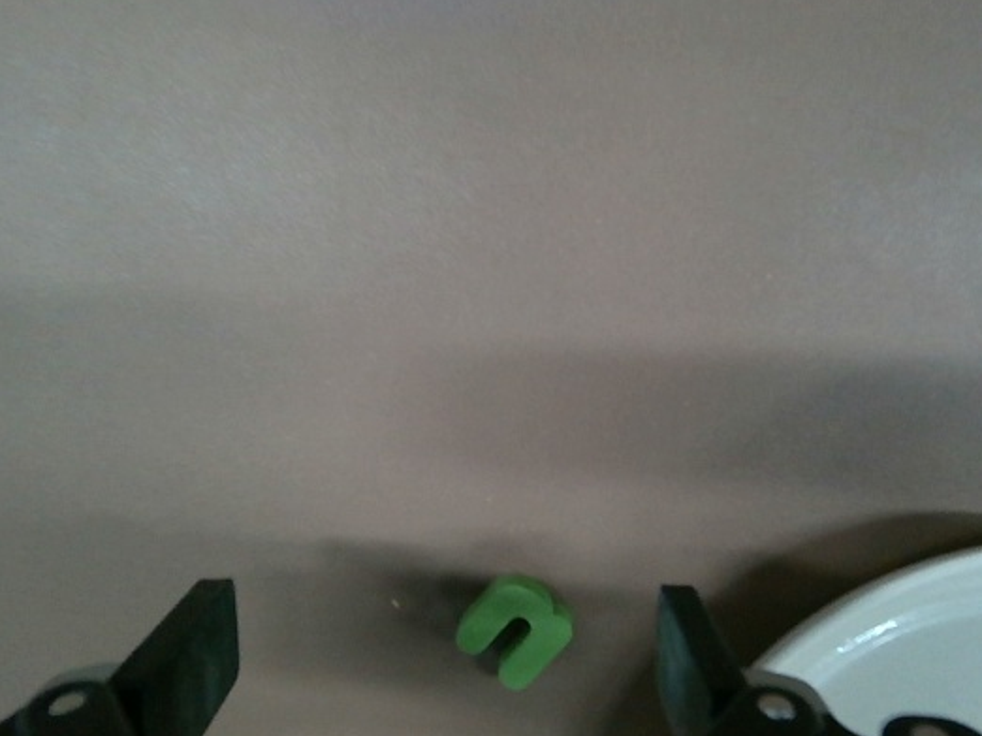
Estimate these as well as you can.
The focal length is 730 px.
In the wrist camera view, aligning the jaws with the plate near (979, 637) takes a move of 0.13 metres right and 0.02 metres down.
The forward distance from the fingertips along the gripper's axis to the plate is 0.01 metres.
